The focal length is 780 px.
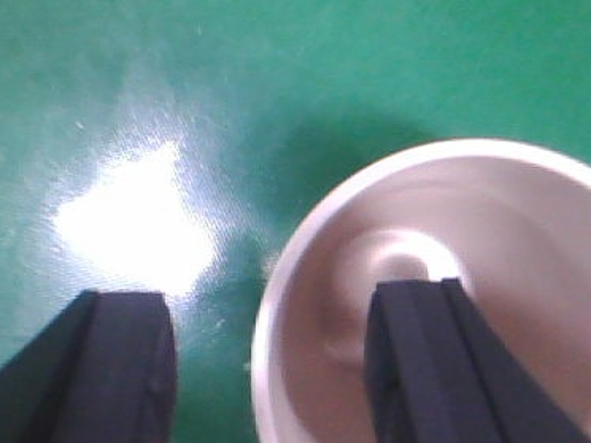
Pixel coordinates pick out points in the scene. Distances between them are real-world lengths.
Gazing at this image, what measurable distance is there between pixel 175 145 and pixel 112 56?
3.5cm

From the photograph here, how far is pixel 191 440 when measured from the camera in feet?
0.79

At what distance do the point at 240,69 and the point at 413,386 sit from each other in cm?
17.0

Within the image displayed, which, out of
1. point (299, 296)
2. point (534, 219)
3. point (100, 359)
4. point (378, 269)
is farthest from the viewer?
point (378, 269)

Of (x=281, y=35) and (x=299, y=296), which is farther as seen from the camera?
(x=281, y=35)

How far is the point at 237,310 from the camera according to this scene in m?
0.24

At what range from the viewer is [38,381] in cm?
8.7

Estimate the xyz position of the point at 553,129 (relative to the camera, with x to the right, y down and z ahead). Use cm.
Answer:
(7.9, -2.9, 24.3)

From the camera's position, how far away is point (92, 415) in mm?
86

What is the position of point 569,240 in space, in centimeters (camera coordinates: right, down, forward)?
(5.5, 0.4, 16.2)

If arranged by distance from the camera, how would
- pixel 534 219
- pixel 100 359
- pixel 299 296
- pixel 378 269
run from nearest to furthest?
1. pixel 100 359
2. pixel 534 219
3. pixel 299 296
4. pixel 378 269

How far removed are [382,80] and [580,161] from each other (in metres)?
0.07

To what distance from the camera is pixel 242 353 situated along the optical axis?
24.2 cm

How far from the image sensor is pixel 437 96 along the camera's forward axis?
0.24m

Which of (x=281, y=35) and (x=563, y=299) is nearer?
(x=563, y=299)

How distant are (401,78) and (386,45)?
12mm

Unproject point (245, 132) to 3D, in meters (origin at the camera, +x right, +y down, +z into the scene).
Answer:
(-0.016, -0.028, 0.244)

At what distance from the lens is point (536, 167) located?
0.478ft

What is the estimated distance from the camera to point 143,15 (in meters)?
0.24

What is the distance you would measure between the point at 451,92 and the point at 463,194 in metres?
0.07

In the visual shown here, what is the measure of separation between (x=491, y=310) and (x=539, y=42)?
8.8 centimetres

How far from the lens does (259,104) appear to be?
24.4 centimetres

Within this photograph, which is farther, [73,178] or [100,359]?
[73,178]
